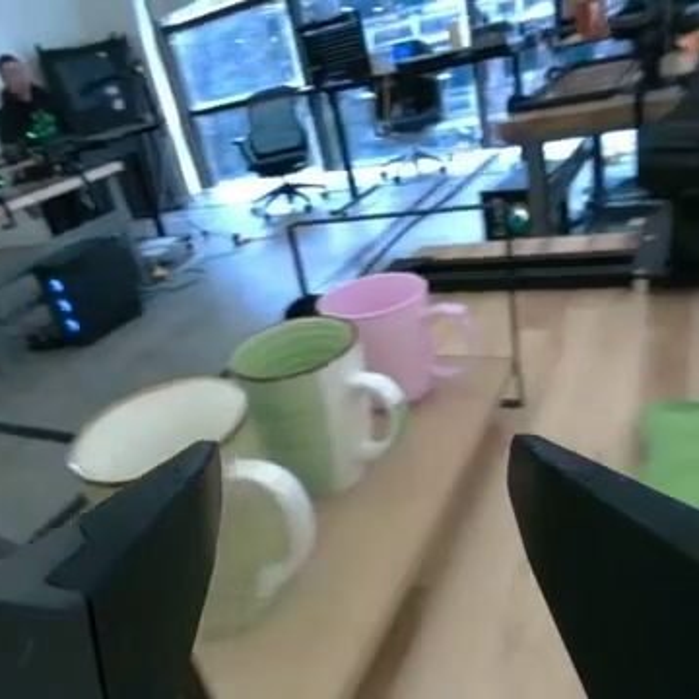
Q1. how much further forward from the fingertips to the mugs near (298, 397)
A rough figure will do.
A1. approximately 25 centimeters

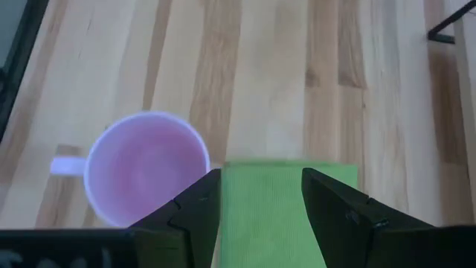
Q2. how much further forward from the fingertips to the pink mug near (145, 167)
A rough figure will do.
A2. approximately 13 centimeters

